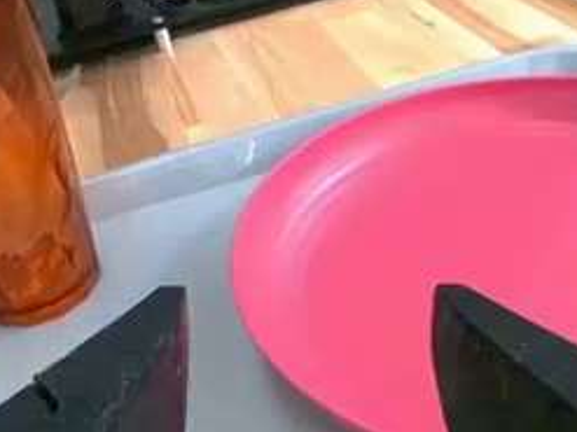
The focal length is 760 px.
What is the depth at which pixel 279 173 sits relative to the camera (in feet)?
1.183

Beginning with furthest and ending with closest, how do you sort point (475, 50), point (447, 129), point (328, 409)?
point (475, 50) > point (447, 129) > point (328, 409)

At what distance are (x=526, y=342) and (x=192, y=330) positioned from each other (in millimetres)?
267

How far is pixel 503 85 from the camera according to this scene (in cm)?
40.3

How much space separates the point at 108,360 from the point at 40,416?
0.013 metres

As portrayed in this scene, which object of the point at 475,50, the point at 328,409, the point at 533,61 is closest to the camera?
the point at 328,409

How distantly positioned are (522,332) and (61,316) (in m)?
0.308

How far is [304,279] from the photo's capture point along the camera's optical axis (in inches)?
13.16

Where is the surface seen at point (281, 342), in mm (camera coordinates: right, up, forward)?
(-3, -47, 291)

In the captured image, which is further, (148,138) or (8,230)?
(148,138)

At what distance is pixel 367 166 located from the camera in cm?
38.3

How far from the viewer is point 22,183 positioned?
0.323m

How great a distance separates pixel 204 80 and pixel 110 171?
15.4 cm

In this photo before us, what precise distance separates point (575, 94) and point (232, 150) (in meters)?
0.185

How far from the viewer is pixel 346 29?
1.966 ft

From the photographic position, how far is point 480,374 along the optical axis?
91 mm

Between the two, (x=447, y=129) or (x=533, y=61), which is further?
(x=533, y=61)

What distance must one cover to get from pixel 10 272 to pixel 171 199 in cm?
11.6

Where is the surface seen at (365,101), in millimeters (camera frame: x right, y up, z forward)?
(43, 65, 434)

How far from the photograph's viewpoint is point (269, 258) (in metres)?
0.332

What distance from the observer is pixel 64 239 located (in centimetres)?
34.9

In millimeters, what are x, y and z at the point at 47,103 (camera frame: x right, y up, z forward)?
(-106, 49, 326)

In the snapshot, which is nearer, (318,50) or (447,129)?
(447,129)
